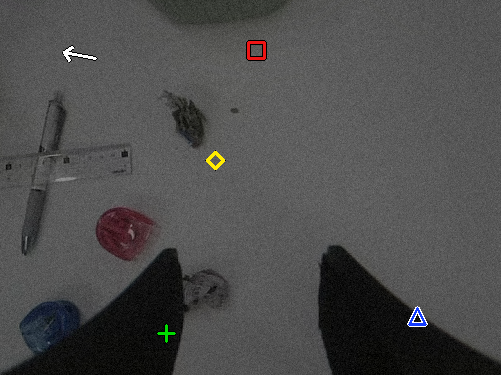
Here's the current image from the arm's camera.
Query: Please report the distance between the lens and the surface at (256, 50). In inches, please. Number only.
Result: 14.2
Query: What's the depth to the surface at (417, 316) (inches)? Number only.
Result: 3.3
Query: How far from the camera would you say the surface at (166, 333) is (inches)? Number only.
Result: 3.8
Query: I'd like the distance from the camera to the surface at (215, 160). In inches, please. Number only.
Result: 13.6
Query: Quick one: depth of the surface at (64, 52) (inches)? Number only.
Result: 15.5
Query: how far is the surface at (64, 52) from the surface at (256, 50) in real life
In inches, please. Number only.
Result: 7.4
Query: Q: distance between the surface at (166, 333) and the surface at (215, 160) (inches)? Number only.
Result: 10.0
